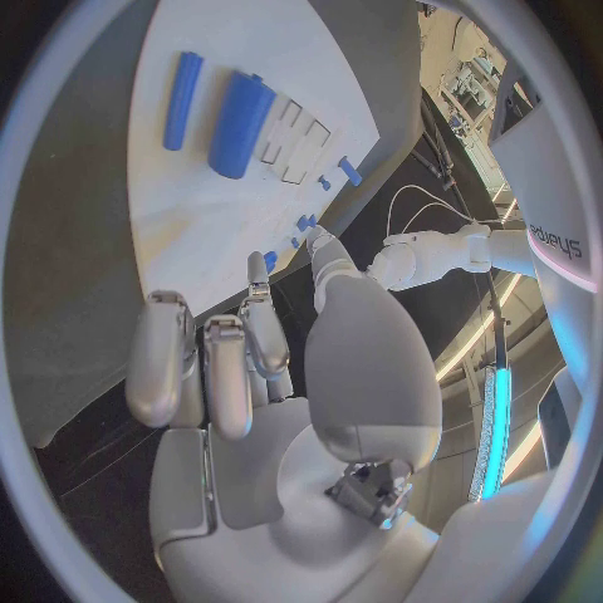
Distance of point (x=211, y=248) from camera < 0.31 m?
yes

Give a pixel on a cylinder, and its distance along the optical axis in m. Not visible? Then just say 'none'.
(x=239, y=121), 0.08 m

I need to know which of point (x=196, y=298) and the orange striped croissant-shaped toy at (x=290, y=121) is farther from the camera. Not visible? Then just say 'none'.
none

